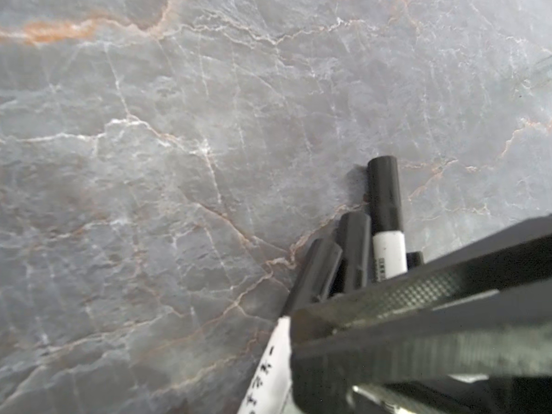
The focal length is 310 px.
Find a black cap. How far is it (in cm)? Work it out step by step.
Position in the image: (384, 192)
Edges: (380, 157), (388, 230)
Size in the image = sqrt((388 - 380)^2 + (230 - 157)^2) = 73 px
Physical size ≈ 3.3 cm
Distance from the camera = focal length * physical size / size in the image = 310 * 3.3 / 73 = 14.0 cm
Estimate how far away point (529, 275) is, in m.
0.08
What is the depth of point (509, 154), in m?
0.24
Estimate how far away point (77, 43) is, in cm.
9.8
